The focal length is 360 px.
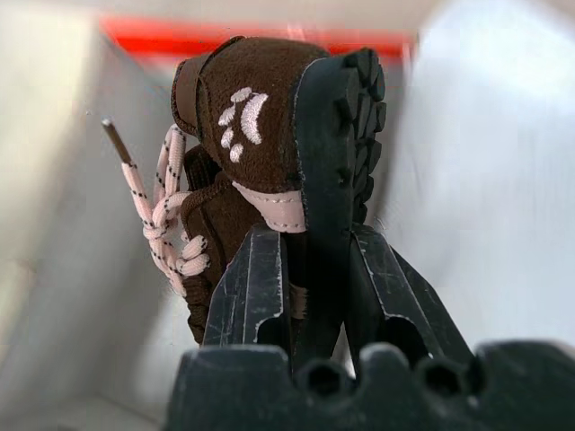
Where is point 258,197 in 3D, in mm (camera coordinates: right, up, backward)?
(-6, 4, -84)

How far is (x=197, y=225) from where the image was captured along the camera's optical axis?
0.402 feet

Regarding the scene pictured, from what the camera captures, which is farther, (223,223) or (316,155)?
(223,223)

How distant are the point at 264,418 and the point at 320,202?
45 mm

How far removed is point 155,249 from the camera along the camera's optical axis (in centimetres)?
12.9

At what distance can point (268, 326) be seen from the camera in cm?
6.1

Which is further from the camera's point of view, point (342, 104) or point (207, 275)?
point (207, 275)

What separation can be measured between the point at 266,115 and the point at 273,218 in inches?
0.94

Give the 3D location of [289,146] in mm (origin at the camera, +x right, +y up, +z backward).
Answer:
(1, 15, -78)

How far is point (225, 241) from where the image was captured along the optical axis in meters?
0.12

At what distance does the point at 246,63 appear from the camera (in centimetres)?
8.5

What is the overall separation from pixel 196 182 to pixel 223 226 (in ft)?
0.07

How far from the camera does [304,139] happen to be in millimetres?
77

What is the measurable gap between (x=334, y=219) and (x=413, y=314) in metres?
0.03

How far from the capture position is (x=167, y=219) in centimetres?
12.8

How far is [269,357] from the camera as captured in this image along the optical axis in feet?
0.18

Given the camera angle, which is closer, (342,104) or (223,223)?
(342,104)

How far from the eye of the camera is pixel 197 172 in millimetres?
126

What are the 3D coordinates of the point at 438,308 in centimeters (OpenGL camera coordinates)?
(2.9, -1.7, -6.6)

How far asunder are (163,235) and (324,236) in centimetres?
7.1
